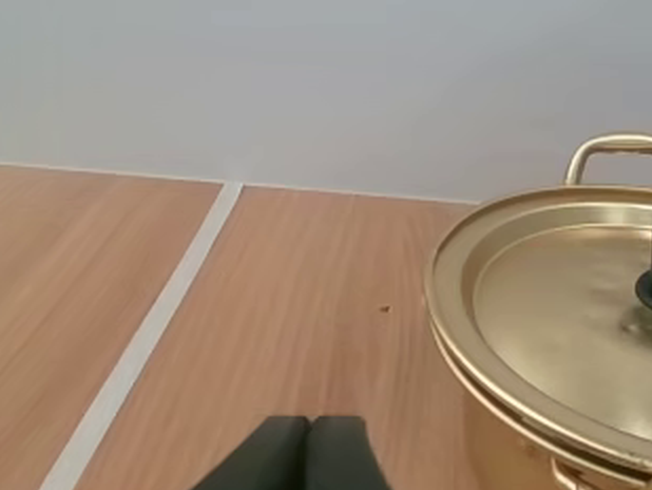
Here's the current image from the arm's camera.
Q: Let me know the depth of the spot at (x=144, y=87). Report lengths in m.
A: It's about 0.494 metres away.
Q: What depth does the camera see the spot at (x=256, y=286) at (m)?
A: 0.415 metres.
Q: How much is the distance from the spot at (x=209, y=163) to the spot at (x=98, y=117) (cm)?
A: Just about 7.2 centimetres.
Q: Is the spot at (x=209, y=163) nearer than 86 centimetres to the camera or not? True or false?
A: true
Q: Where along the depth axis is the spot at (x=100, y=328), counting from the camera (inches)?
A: Somewhere near 15.2 inches.
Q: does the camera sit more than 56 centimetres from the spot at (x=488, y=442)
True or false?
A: false
